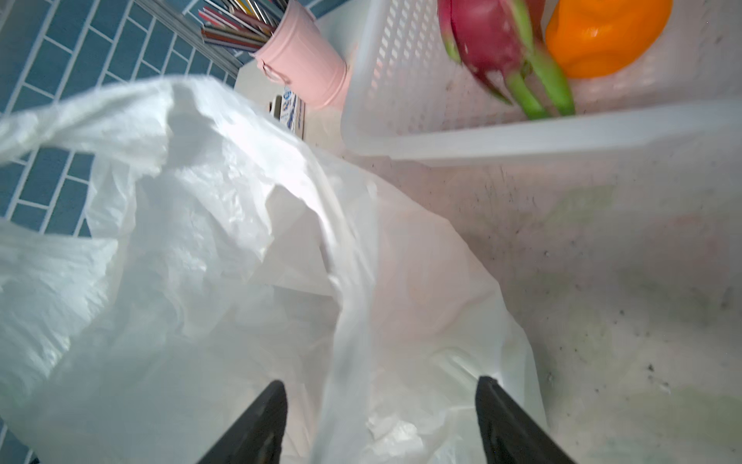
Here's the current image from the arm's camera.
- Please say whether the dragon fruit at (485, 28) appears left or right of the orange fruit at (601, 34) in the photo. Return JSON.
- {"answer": "left"}
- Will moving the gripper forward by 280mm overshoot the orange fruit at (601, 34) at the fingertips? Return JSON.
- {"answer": true}
